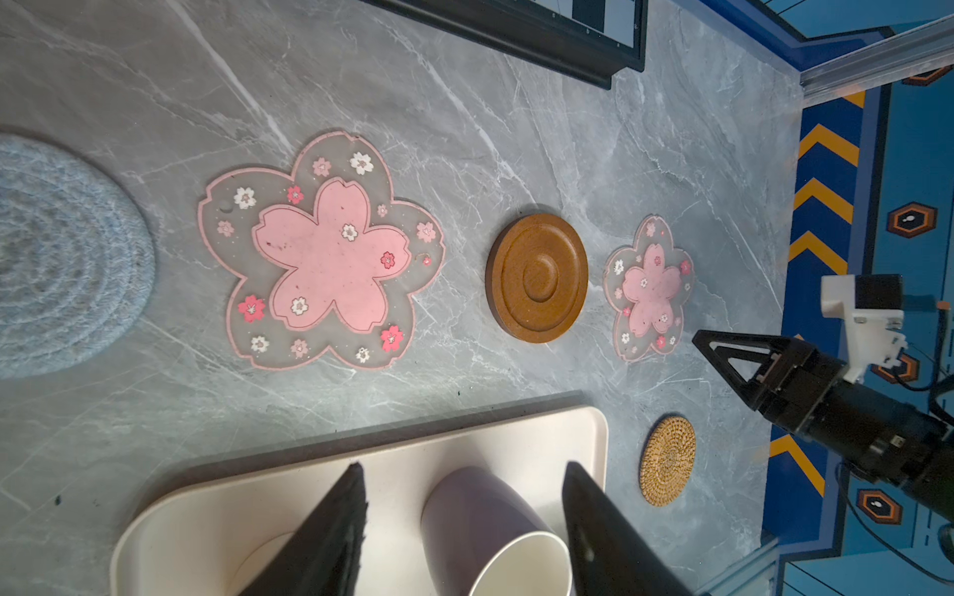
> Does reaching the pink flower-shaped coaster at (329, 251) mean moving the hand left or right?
Left.
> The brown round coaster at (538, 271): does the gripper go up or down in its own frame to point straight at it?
Down.
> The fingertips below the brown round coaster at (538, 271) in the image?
Yes.
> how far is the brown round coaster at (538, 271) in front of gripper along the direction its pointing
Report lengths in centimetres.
21.8 centimetres.
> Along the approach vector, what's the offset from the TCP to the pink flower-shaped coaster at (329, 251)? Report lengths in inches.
6.1 inches.
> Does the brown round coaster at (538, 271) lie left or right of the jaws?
Right.
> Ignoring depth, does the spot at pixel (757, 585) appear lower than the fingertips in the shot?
Yes.
